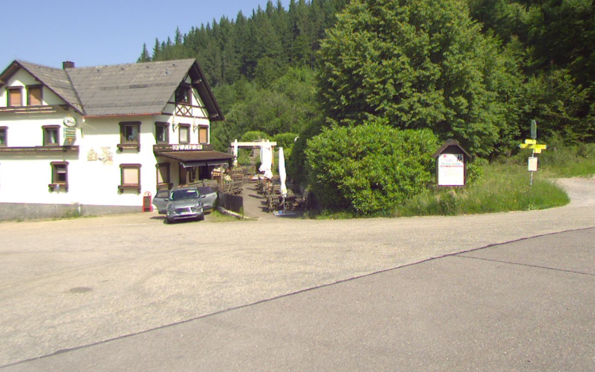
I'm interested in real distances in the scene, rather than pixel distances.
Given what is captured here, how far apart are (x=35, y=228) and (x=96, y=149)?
5.90m

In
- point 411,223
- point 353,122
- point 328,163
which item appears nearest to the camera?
point 411,223

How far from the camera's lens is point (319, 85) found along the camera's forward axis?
86.4ft

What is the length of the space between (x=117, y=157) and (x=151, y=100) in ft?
13.8

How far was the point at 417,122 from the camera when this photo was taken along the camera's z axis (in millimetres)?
21806

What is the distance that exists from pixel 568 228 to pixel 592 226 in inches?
30.2

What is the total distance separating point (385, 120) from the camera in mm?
21206

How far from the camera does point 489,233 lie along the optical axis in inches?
386

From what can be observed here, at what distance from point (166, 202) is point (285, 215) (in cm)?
739

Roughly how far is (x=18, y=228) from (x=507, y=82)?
102ft

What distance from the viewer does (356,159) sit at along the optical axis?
19107 mm

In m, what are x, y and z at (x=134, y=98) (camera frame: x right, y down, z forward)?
(-10.38, -5.40, 30.30)

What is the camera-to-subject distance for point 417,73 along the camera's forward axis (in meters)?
21.7

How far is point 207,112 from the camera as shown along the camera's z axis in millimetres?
36205

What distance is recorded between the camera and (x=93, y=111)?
99.2 feet

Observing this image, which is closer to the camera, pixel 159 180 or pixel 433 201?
pixel 433 201

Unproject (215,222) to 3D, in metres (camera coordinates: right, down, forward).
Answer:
(-3.86, 1.64, 22.65)

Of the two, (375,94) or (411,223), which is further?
(375,94)

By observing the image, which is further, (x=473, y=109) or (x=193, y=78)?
(x=193, y=78)

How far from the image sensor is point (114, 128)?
3043 centimetres

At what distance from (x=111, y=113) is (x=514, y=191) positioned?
77.2ft

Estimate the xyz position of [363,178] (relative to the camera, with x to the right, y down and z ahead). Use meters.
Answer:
(2.48, -0.30, 17.92)

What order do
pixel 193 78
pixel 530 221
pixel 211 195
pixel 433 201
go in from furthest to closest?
pixel 193 78
pixel 211 195
pixel 433 201
pixel 530 221
